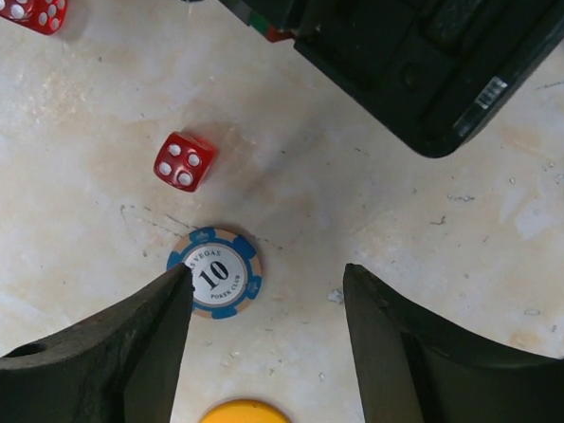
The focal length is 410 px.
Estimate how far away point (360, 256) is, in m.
0.172
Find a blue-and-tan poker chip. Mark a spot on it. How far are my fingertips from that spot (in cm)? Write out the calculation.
Where the fingertips would meet: at (269, 270), depth ≈ 14.9 cm
Blue-and-tan poker chip: at (217, 253), depth ≈ 16.9 cm
Forward = object depth − fingertip depth = 16.9 − 14.9 = 2.0 cm
Right of the fingertips ≈ -2.2 cm
Down from the fingertips ≈ -0.4 cm
Straight-line distance = √(forward² + right² + down²) = √(2.0² + (-2.2)² + (-0.4)²) = 3.0 cm
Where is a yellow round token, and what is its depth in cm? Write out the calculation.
Pixel: (240, 418)
Edge pixels: (203, 418), (286, 418)
Size in the image = 286 − 203 = 83 px
Real size ≈ 3.8 cm
Distance = focal length × real size / size in the image = 410 × 3.8 / 83 = 18.8 cm
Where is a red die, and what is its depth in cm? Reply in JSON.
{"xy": [27, 2], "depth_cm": 13.7}
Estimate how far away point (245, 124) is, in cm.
16.0
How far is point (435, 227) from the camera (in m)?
0.169
